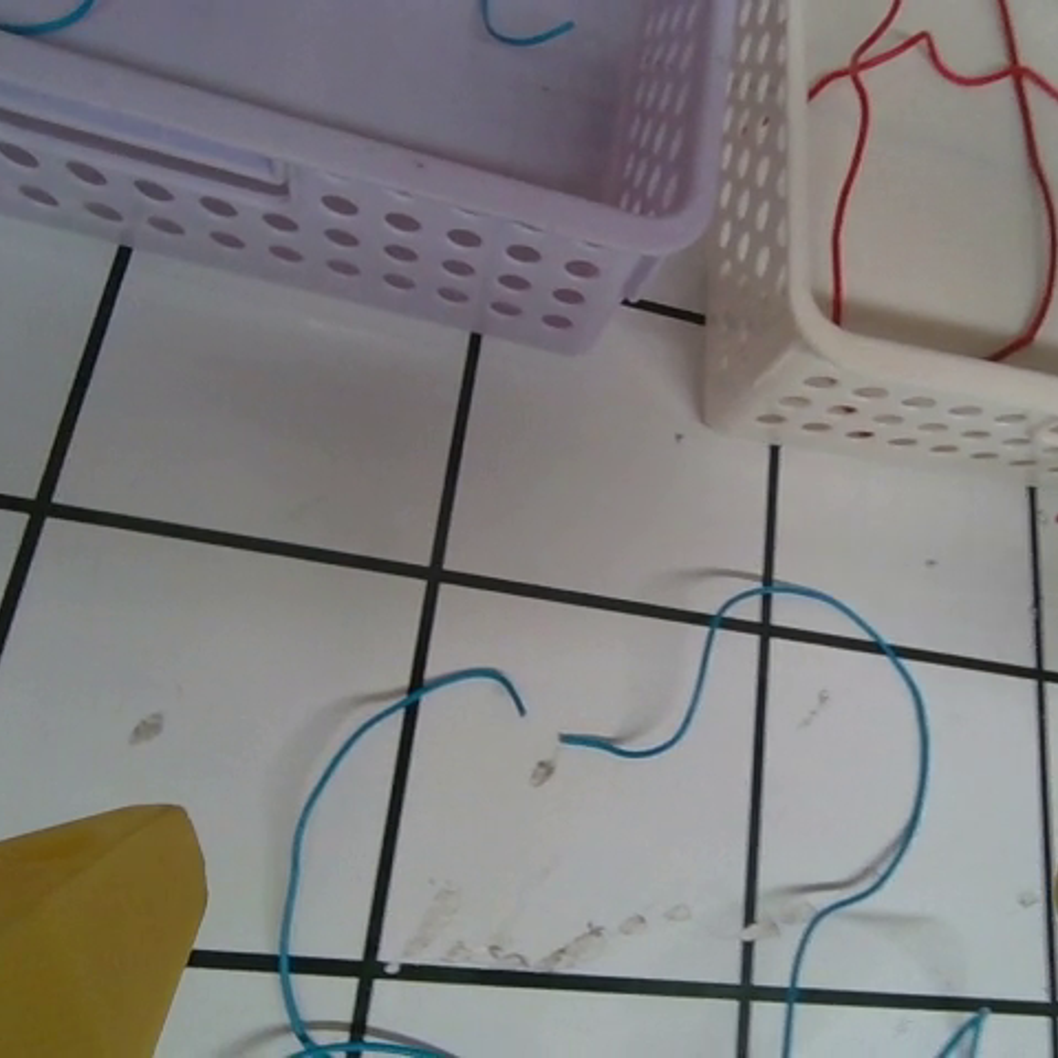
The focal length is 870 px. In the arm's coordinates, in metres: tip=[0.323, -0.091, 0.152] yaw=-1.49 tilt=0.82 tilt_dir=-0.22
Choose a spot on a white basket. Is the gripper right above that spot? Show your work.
White basket: pixel (909, 406)
Spot straight below the gripper: (460, 830)
Offset right in the picture ≈ 0.110 m
Offset up in the picture ≈ 0.110 m
Picture right, in the arm's axes = (cos(yaw), sin(yaw)) = (cos(-1.49), sin(-1.49)) = (0.081, -0.997)
Picture up, in the arm's axes = (-sin(yaw), cos(yaw)) = (0.997, 0.081)
Move = offset right · picture right + offset up · picture up = 0.110 · (0.081, -0.997) + 0.110 · (0.997, 0.081) = (0.119, -0.101) m
Target = tip + move = (0.323, -0.091) + (0.119, -0.101) = (0.442, -0.192) m
Length of the move = √(0.119² + (-0.101)²) = 0.156 m
Lined up (within 0.02 m)? 0.156 ≥ 0.02, so no
